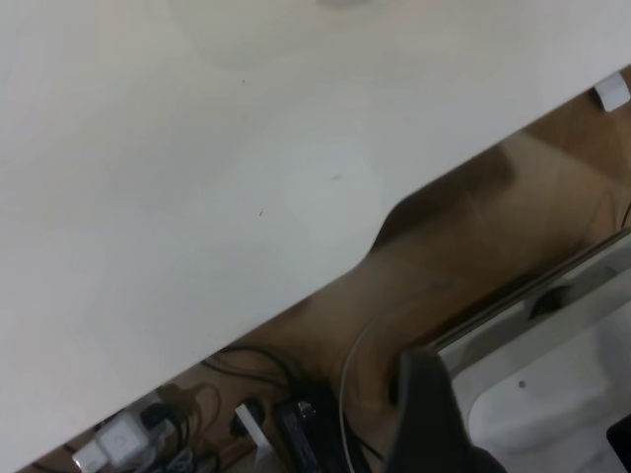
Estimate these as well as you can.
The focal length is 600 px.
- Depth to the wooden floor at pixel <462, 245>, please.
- 131 cm.
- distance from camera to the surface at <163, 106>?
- 43 cm.
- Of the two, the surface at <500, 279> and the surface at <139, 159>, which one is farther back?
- The surface at <500, 279>.
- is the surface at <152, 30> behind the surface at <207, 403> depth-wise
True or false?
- False.
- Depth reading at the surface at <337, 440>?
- 123 cm.
